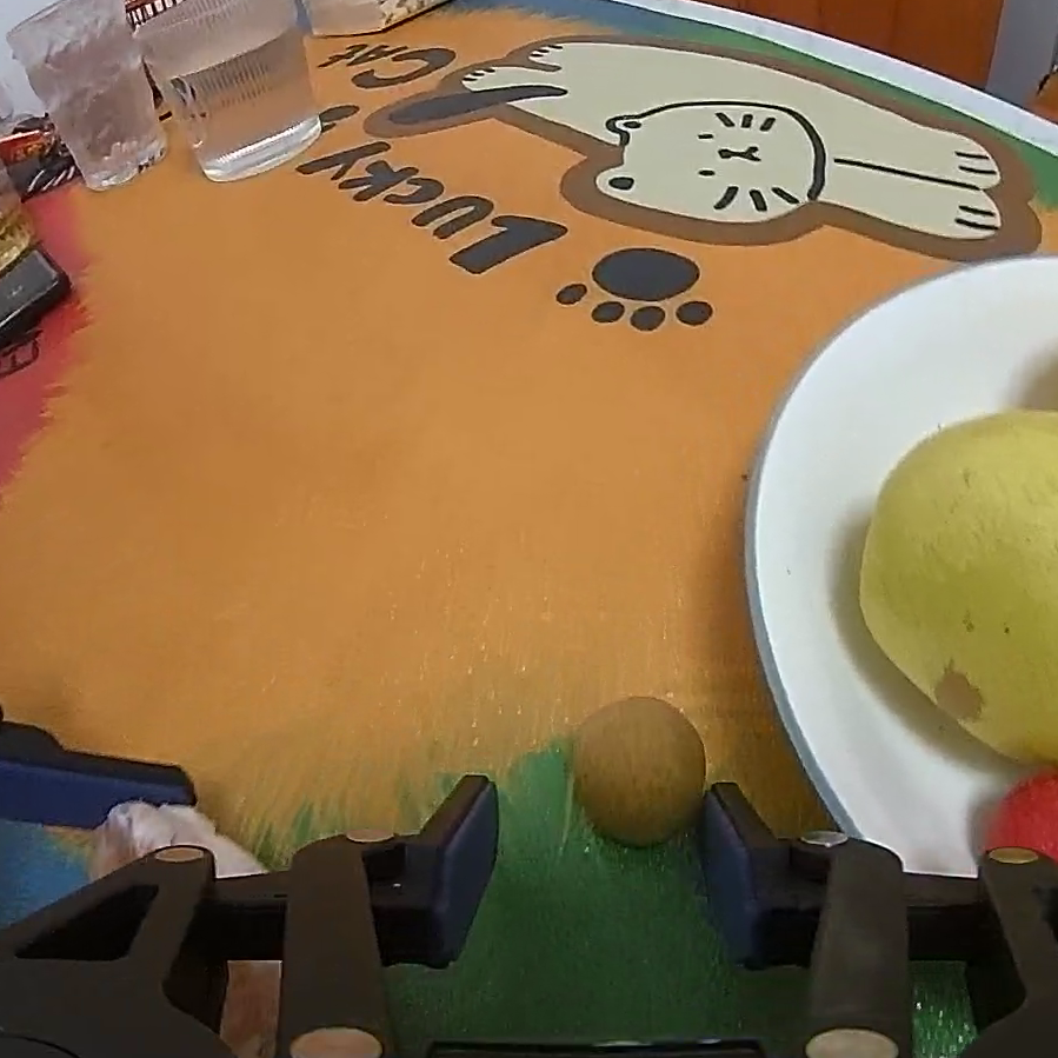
> Please work out how wide the small brown longan seen at [639, 764] is.
The small brown longan seen at [639, 764] has a width of 2.5 cm.
> Which of these two is further from the camera: the white plate, the phone?
From the camera's viewpoint, the farther of the white plate and the phone is the phone.
> Quick one: depth of the small brown longan seen at [639, 764]?
The z-distance from the camera to the small brown longan seen at [639, 764] is 15.8 cm.
> what is distance of the large yellow-green pear seen at [1044, 578] to the camera
The camera sees the large yellow-green pear seen at [1044, 578] at a depth of 12.6 cm.
